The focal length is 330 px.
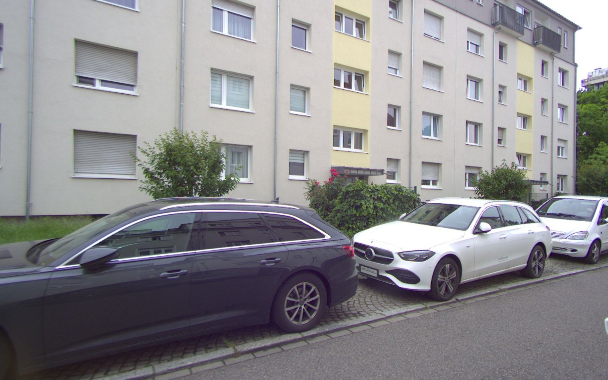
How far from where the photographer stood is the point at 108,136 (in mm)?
10854

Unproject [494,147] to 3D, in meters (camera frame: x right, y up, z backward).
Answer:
(12.85, 2.75, -21.93)

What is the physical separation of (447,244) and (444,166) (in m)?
15.7

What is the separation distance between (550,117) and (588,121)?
58.2 feet

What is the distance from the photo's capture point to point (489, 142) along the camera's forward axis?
21599 millimetres

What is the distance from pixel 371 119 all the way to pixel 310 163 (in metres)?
4.21

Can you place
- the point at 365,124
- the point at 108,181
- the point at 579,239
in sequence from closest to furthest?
the point at 579,239 < the point at 108,181 < the point at 365,124

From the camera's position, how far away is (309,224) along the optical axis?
13.5 ft

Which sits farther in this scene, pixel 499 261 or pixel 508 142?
pixel 508 142

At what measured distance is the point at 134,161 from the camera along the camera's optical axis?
11.0 meters

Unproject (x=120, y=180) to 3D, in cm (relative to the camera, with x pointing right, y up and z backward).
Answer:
(-611, 30, -1086)

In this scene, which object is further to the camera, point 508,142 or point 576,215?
point 508,142

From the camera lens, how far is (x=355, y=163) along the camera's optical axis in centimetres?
1590

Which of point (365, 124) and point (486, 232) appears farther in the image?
point (365, 124)

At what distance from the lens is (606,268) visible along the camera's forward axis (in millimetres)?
7082

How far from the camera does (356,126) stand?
1607cm

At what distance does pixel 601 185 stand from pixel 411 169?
16232 millimetres

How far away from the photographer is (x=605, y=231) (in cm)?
853

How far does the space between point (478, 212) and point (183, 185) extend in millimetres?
7004

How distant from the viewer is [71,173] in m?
10.4

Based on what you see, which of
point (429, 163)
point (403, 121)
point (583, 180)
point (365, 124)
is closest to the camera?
point (365, 124)

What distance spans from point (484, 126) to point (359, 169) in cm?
1186

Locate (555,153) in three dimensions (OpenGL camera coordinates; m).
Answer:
(20.78, 2.94, -26.85)
